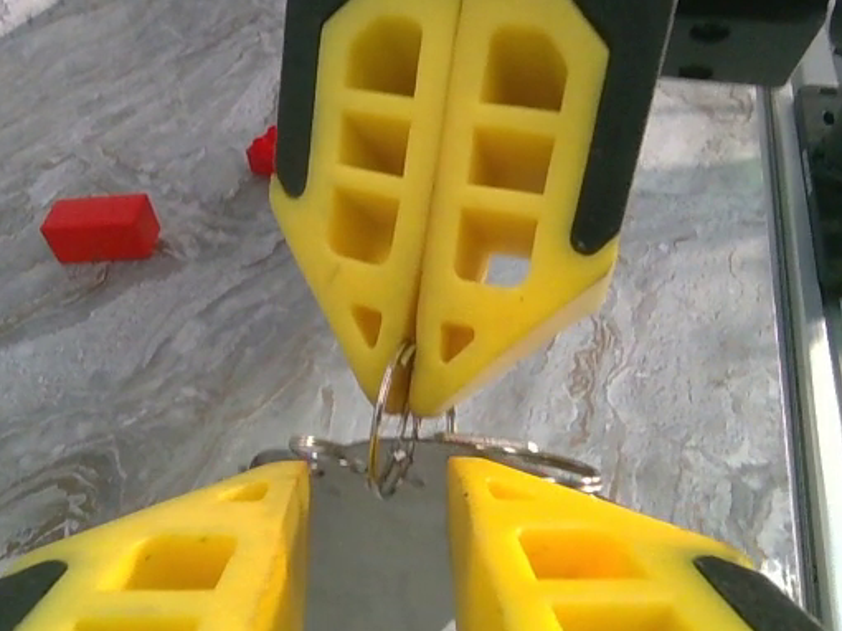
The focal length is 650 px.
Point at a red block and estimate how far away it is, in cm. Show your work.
Position in the image: (98, 227)
Edge pixels: (42, 233), (159, 225)
Size in pixels = sqrt((159 - 42)**2 + (233 - 225)**2) = 117 px
Real size ~ 6.8 cm
Depth = focal length * real size / size in pixels = 650 * 6.8 / 117 = 37.8 cm
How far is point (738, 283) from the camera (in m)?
0.336
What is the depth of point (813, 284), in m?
0.332
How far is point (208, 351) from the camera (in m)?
0.342
